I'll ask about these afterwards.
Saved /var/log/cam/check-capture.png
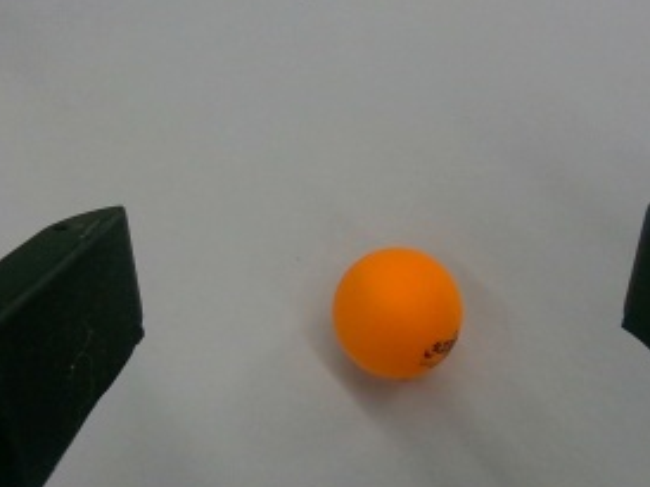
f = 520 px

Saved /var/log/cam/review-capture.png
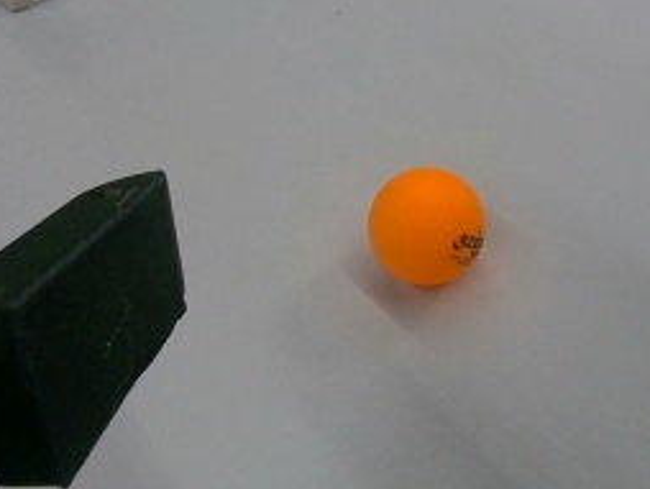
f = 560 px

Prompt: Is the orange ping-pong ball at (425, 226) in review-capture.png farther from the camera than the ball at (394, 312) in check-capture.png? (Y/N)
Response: Y

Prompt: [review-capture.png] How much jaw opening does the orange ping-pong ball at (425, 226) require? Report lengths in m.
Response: 0.038

